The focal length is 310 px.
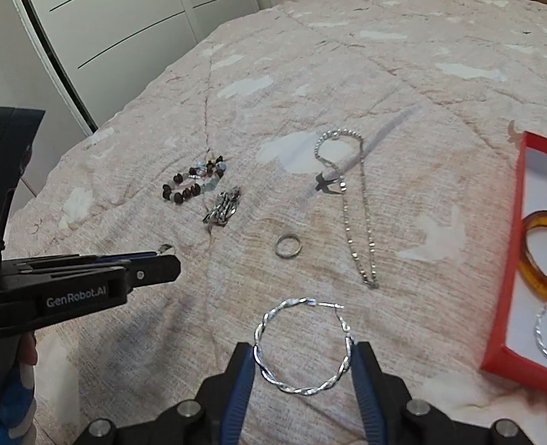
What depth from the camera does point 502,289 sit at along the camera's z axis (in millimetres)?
143

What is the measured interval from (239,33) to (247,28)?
0.149 feet

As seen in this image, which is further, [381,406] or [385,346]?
[385,346]

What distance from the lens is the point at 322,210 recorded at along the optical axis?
0.775 feet

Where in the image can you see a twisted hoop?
(303,348)

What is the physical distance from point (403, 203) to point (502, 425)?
18.2 cm

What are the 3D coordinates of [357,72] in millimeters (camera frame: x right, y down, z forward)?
(119, -233, 417)

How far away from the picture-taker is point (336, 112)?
33.6cm

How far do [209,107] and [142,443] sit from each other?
48.4 cm

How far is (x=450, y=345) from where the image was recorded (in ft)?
0.451

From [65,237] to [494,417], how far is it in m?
0.492

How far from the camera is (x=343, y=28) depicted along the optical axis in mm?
664

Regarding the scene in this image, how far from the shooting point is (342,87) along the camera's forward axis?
384 millimetres

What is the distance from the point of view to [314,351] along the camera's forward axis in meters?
0.164

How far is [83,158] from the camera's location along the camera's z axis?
531 millimetres

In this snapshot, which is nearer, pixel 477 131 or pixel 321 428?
pixel 321 428

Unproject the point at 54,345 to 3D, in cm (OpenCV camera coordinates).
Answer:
(-23.8, 11.6, 24.5)

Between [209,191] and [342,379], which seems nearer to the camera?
[342,379]
